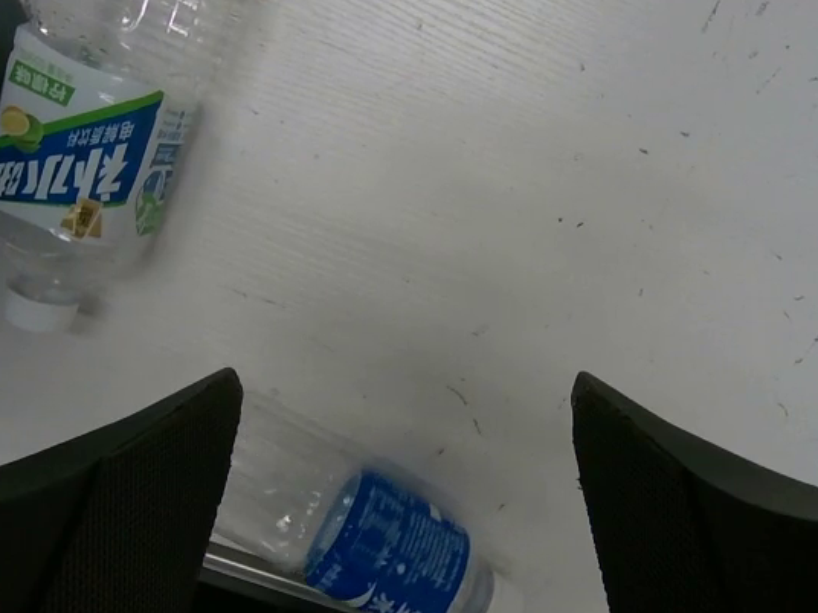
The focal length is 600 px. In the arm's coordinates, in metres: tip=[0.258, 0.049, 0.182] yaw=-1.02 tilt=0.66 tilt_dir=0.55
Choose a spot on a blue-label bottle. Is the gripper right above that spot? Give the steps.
Blue-label bottle: pixel (391, 551)
Where the gripper would land: (416, 272)
Offset right in the picture ≈ -0.011 m
Offset up in the picture ≈ -0.131 m
Picture right, in the arm's axes = (cos(yaw), sin(yaw)) = (cos(-1.02), sin(-1.02)) = (0.523, -0.852)
Picture up, in the arm's axes = (-sin(yaw), cos(yaw)) = (0.852, 0.523)
Move = offset right * picture right + offset up * picture up = -0.011 * (0.523, -0.852) + (-0.131) * (0.852, 0.523) = (-0.117, -0.059) m
Target = tip + move = (0.258, 0.049) + (-0.117, -0.059) = (0.141, -0.010) m
Distance to move = sqrt((-0.117)^2 + (-0.059)^2) = 0.131 m
Lined up (within 0.02 m)? 0.131 >= 0.02, so no
